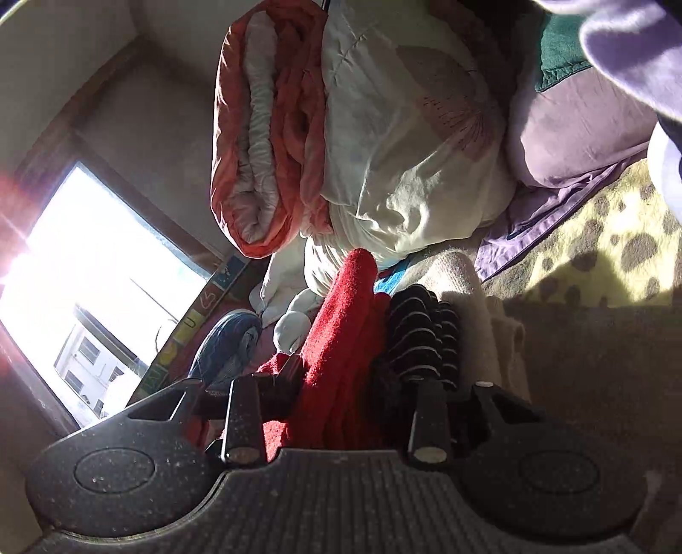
Operator: hey which is further back, the spot at (237, 324) or the spot at (592, 357)
(A) the spot at (237, 324)
(B) the spot at (592, 357)
Robot: A
Operator: How far does the spot at (209, 53) lie from the point of view of this shot?
(A) 0.510 m
(B) 1.154 m
(C) 0.767 m
Robot: B
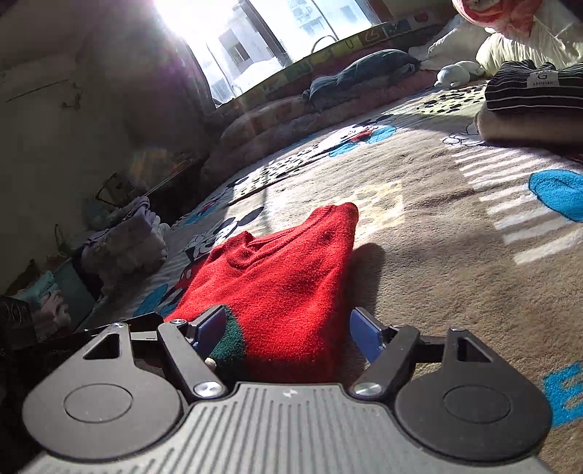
Operator: hey which is further back, the spot at (286, 78) or the spot at (128, 275)
(A) the spot at (286, 78)
(B) the spot at (128, 275)
Robot: A
Operator: How far does the spot at (339, 342) lie from the point of view of this shot?
(A) 0.066 m
(B) 0.098 m
(C) 0.214 m
(D) 0.145 m
Robot: D
